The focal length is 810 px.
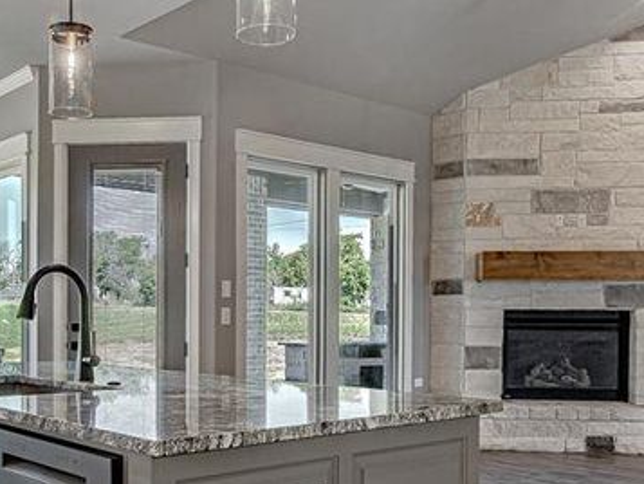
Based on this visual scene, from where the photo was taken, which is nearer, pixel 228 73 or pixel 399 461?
pixel 399 461

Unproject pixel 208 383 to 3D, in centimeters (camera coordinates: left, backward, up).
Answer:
(36, -253, -45)

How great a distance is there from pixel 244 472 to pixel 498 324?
578 centimetres

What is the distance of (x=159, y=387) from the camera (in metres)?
2.44

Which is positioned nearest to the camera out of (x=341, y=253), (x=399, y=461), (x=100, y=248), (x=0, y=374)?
(x=399, y=461)

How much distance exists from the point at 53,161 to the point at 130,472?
4.29 metres

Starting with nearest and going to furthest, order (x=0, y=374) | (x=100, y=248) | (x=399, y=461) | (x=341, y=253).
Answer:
1. (x=399, y=461)
2. (x=0, y=374)
3. (x=100, y=248)
4. (x=341, y=253)

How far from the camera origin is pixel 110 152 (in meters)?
5.46

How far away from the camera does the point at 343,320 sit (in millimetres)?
6641

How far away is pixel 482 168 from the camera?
7247mm

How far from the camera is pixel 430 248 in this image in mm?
7378

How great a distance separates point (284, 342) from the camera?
6.15m

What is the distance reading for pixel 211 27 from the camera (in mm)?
5128

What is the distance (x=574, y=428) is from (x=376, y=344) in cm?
172

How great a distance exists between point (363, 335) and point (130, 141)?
2610 mm

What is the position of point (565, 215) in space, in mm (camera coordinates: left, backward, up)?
(-1975, -7235, 186)

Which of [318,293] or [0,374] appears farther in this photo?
[318,293]

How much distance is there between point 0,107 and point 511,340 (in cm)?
461

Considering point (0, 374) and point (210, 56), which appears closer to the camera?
point (0, 374)

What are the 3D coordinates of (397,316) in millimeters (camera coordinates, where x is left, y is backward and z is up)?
(-619, -7105, -658)

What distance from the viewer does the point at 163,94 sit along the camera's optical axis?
551 centimetres

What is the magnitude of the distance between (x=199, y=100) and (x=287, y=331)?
1848 mm

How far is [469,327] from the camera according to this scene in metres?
7.13
